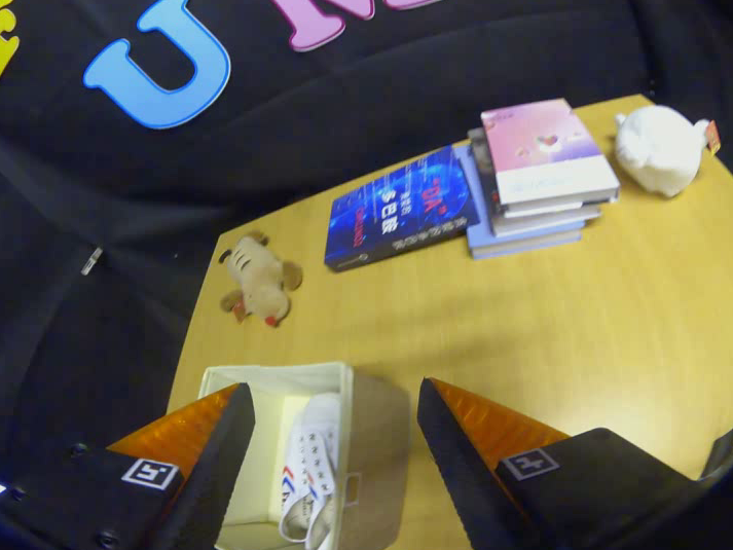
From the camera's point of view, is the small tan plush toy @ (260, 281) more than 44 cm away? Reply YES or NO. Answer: YES
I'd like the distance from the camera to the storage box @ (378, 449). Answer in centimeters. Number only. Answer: 28.5
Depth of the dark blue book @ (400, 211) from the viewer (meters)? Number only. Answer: 0.525
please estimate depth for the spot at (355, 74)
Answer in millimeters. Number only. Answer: 553
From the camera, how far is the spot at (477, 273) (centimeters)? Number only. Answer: 45.8
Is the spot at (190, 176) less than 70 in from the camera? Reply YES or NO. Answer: YES
